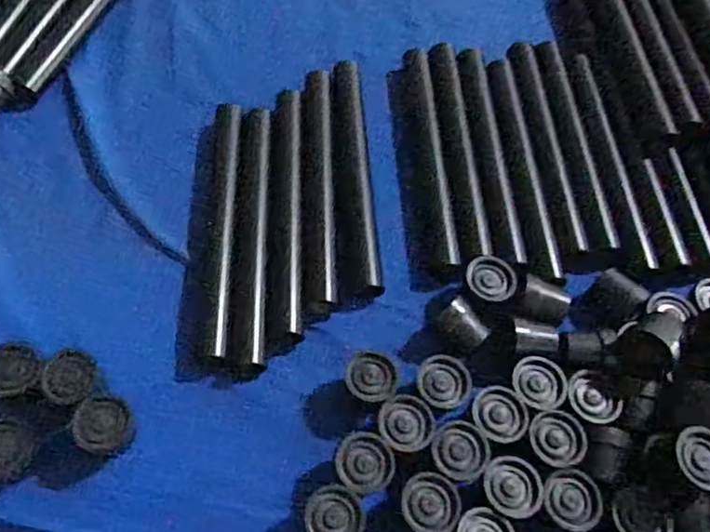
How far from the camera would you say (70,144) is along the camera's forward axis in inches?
18.88

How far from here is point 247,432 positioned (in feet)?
1.275

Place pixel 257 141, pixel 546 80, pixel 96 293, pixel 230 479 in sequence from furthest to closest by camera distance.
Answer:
pixel 546 80 → pixel 257 141 → pixel 96 293 → pixel 230 479

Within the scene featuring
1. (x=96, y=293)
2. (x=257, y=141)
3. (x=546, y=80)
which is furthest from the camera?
(x=546, y=80)

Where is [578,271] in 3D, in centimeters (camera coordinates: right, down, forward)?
(16.5, 0.4, 46.2)

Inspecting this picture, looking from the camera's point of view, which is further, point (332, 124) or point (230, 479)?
point (332, 124)

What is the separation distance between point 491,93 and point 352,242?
197mm

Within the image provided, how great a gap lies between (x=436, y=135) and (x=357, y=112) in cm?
6.9

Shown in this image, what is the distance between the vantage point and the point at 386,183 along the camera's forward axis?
48.7 cm

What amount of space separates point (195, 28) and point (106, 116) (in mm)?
126

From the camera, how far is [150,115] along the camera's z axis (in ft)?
1.651

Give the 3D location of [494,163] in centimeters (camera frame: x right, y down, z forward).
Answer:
(11.3, -8.3, 50.1)

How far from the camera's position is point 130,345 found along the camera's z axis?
405mm

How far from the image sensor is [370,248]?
0.451 meters

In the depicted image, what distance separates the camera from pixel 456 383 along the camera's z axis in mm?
400

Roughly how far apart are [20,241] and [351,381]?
0.265 m

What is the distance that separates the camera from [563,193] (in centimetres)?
49.3

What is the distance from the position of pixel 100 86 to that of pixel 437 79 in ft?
0.954

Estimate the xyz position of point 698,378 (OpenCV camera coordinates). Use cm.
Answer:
(21.6, 7.1, 39.8)

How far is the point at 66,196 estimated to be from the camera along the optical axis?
460 millimetres

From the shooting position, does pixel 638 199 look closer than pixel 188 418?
No

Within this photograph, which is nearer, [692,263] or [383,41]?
[692,263]

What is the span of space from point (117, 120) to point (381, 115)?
222 millimetres
